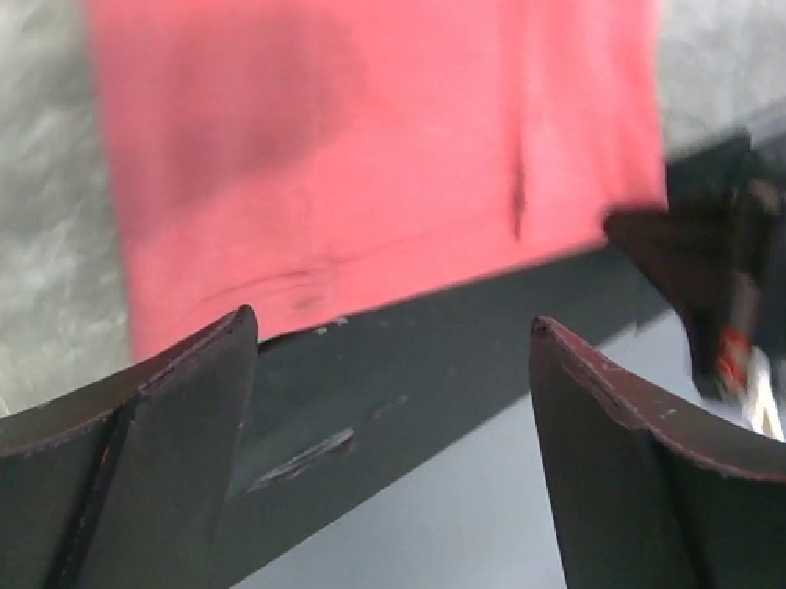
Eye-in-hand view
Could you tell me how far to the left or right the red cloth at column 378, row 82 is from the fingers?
Left by 1.2 cm
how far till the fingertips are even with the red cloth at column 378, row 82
14.6 cm
